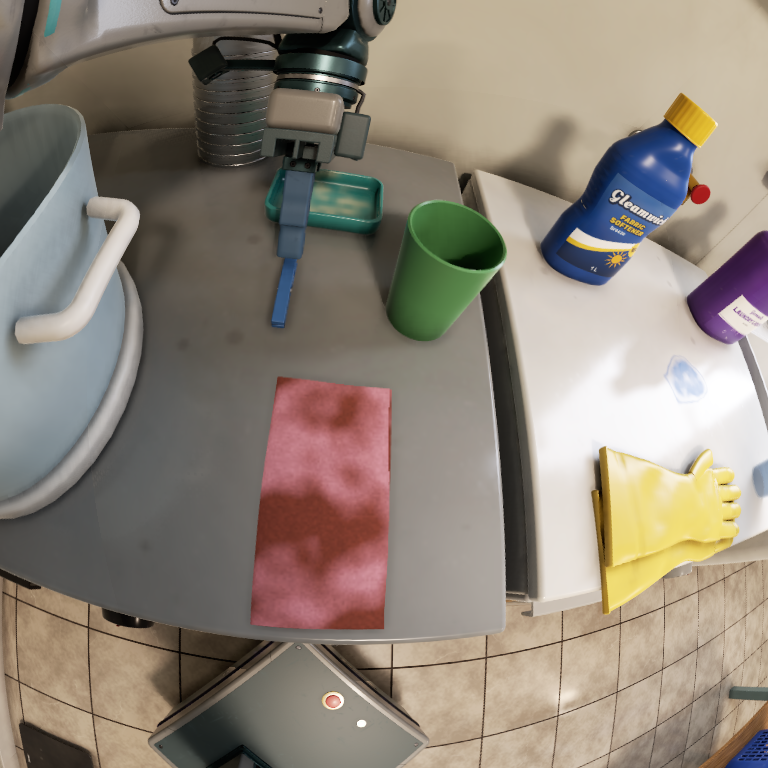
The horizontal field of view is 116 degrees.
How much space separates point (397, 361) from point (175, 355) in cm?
18.1

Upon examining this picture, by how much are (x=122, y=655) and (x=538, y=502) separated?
3.891 ft

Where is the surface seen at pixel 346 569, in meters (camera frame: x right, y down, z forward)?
(-0.025, 0.124, 0.231)

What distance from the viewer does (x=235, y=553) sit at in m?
0.220

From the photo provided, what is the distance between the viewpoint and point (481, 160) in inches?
19.86

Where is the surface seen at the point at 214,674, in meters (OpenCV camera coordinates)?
(-0.470, 0.806, 0.758)

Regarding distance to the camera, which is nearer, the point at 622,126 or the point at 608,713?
the point at 622,126

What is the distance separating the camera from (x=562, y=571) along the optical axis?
0.262m

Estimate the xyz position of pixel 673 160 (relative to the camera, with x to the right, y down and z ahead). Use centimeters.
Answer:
(28.4, -21.9, 24.8)

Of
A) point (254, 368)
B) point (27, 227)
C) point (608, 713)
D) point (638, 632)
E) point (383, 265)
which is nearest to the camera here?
point (27, 227)

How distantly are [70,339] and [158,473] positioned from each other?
0.371ft

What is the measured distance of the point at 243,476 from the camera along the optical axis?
0.799 ft

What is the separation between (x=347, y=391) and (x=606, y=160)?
0.346 meters

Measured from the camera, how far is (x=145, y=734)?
0.597 metres

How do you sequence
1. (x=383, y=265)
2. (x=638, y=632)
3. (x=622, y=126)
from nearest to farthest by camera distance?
(x=383, y=265)
(x=622, y=126)
(x=638, y=632)

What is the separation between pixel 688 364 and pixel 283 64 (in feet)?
1.946

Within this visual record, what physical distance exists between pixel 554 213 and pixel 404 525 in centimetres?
48.7

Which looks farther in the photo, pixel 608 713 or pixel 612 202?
pixel 608 713

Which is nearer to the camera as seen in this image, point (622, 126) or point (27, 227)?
point (27, 227)

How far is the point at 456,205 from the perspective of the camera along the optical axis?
26.6 cm

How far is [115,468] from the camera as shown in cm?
22.0

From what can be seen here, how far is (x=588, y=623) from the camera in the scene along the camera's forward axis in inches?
40.82

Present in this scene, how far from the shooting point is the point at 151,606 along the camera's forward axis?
18.8 centimetres
